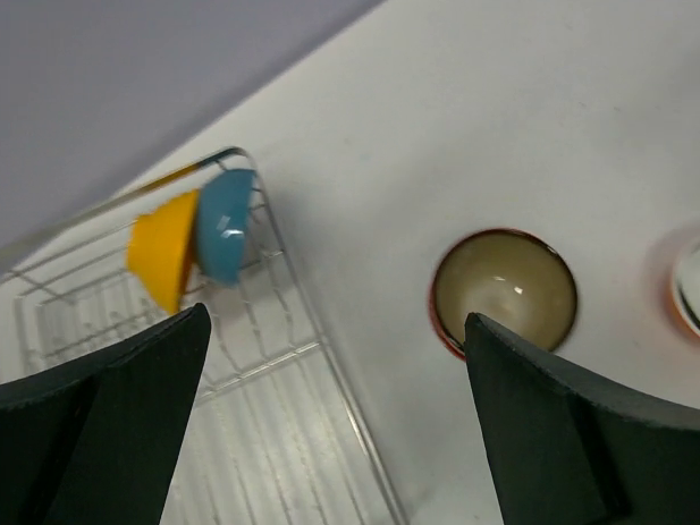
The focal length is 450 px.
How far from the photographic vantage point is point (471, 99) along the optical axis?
0.541 meters

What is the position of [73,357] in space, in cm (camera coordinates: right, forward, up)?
(-30.9, 49.2, -10.6)

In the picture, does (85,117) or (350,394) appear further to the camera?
(85,117)

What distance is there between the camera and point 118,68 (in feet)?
1.508

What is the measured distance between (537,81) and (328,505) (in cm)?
52.7

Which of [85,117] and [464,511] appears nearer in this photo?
[464,511]

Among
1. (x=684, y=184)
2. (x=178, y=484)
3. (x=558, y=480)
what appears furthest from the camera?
(x=684, y=184)

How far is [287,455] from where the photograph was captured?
42.8cm

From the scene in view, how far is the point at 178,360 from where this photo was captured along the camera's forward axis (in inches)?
4.94

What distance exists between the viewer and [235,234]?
1.243ft

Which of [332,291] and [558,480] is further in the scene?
[332,291]

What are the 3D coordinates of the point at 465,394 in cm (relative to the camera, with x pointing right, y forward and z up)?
(11.2, 42.6, -12.7)

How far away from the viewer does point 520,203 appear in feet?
1.591

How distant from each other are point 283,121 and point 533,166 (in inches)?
12.15

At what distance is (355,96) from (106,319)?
401 millimetres

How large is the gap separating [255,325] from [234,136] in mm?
252

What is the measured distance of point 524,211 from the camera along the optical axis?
0.481m

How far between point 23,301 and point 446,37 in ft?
2.031

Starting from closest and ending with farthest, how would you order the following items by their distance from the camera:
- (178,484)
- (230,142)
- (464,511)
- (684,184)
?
(464,511), (178,484), (684,184), (230,142)

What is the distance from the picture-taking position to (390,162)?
1.723 ft

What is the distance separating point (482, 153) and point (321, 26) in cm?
27.4

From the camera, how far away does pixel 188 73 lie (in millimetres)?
513

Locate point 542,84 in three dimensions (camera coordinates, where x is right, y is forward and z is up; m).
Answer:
(0.233, 0.533, 0.215)
